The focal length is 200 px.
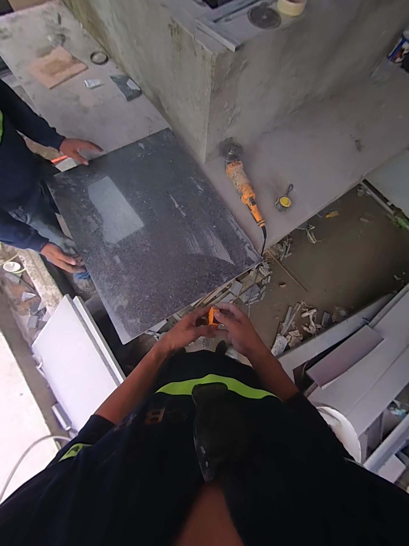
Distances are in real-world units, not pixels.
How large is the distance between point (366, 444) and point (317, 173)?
170.7 centimetres

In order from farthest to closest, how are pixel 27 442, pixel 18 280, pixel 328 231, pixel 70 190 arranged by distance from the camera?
1. pixel 328 231
2. pixel 18 280
3. pixel 27 442
4. pixel 70 190

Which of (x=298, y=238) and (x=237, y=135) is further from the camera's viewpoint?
(x=298, y=238)

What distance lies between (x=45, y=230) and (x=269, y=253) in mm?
1509

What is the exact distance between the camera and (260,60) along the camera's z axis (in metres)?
0.67

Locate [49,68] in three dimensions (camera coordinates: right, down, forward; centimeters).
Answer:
(-85.3, -112.4, 108.1)

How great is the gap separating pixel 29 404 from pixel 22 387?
0.12 m

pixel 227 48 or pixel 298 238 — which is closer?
pixel 227 48

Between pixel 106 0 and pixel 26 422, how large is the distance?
84.88 inches

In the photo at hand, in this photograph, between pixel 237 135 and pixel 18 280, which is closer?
pixel 237 135

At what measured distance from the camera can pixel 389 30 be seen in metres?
0.97

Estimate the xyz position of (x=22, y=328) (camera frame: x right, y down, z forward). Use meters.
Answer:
(-1.358, 0.416, 1.471)

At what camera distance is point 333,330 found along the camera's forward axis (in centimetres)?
149.2

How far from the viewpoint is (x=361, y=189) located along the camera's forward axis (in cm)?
195.0

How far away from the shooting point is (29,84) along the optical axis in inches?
41.58

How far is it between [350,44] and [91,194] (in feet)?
4.39

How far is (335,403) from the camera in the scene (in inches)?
51.90

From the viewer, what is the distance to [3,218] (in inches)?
24.19

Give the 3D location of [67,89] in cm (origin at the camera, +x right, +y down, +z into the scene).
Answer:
(-71.5, -95.3, 102.5)

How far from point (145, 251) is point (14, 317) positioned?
143.4 centimetres

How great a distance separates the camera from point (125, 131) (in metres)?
0.98

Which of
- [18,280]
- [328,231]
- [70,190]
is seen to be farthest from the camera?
[328,231]

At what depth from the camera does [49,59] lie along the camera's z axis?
110.4 cm
